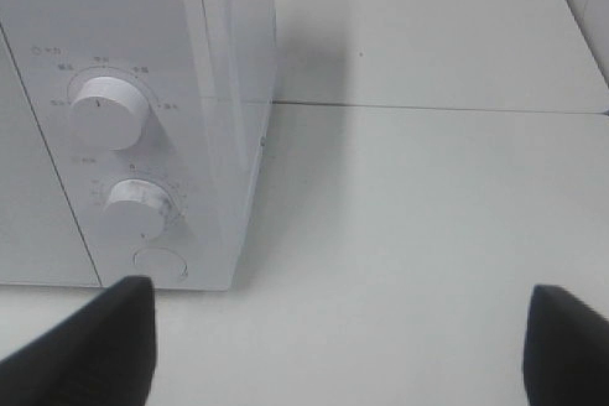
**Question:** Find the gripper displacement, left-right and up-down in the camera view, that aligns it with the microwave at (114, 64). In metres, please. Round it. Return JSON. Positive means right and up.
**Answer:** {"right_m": -0.11, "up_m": 0.01}

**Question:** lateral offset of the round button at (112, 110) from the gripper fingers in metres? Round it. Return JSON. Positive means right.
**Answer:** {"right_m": -0.12}

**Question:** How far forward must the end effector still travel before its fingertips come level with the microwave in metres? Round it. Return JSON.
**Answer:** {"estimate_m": 0.21}

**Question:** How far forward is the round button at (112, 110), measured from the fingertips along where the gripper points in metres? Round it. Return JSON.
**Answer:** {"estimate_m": 0.21}

